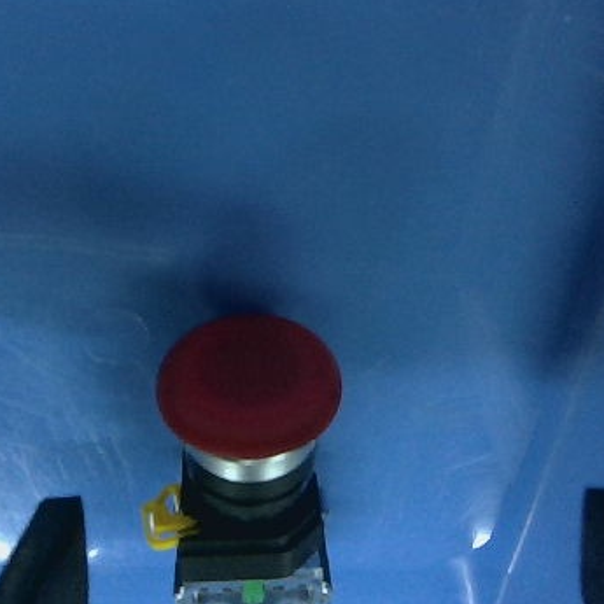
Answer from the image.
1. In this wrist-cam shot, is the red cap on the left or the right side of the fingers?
left
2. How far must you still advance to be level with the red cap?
1 cm
